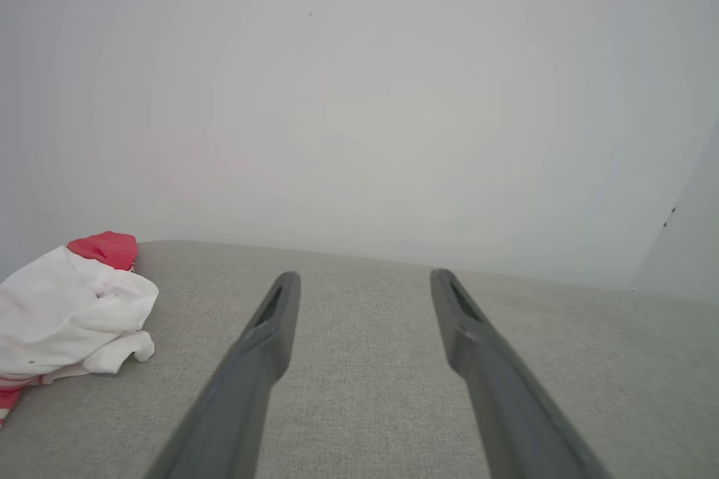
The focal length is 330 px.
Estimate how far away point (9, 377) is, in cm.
20.5
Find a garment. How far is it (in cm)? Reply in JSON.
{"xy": [43, 326], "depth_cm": 22.9}
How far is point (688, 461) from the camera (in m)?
0.232
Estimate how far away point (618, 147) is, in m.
0.614
